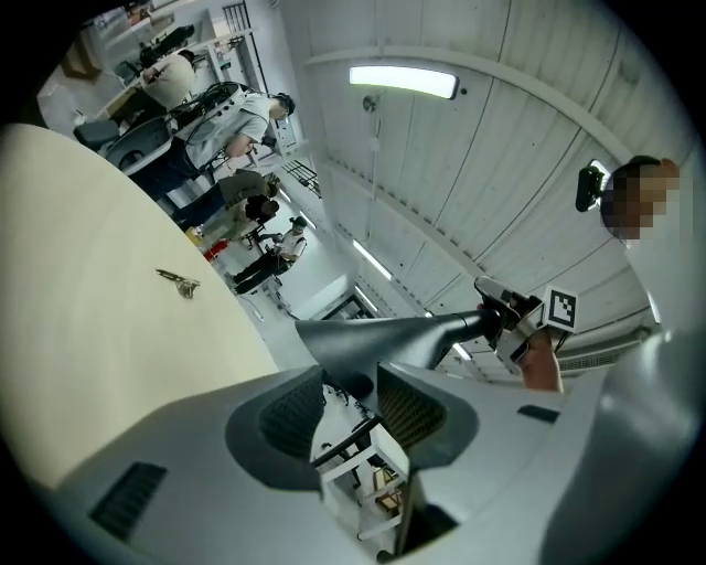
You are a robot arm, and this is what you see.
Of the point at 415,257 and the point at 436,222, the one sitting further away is the point at 415,257.
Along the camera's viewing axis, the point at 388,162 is 2.12 m out.
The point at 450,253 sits 2.09 m from the camera.
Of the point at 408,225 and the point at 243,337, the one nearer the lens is the point at 243,337.
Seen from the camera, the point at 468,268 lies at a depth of 1.99 m.
